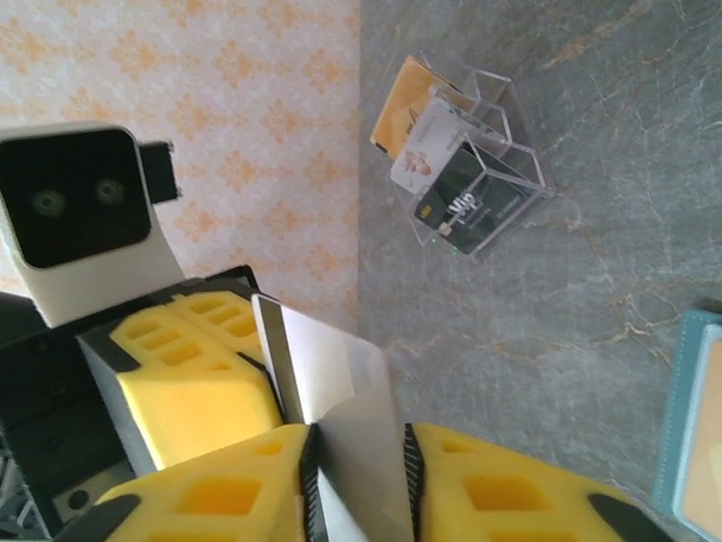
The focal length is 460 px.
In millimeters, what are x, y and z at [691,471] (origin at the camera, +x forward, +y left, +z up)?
(208, -149, -90)

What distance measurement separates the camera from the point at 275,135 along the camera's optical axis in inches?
26.04

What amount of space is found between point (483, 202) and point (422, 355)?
213 millimetres

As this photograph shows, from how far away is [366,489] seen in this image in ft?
0.254

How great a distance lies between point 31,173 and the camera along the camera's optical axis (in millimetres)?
138

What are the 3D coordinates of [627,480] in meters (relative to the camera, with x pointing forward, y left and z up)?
(0.253, -0.146, -0.115)

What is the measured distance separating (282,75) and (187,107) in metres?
0.137

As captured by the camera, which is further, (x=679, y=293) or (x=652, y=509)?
(x=652, y=509)

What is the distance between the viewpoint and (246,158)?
0.657 m

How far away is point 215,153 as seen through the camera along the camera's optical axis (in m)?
0.643

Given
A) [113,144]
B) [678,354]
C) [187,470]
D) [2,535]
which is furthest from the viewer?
[2,535]

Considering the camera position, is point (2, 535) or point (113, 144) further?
point (2, 535)

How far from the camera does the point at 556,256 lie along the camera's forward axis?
292mm

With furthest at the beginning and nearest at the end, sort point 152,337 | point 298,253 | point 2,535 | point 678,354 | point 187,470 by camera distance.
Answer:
point 298,253, point 2,535, point 678,354, point 152,337, point 187,470

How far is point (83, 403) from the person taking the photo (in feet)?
0.490

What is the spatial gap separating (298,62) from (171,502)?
67.3 cm

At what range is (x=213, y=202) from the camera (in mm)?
657

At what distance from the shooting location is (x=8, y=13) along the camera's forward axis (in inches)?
21.10

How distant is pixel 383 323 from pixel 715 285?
411 mm

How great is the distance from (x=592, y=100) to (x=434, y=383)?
30.0 cm

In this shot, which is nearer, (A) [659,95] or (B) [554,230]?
(A) [659,95]

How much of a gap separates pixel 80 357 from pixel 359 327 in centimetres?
54.3

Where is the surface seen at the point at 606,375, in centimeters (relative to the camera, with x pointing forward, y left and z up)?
(26.1, -13.9, -5.9)
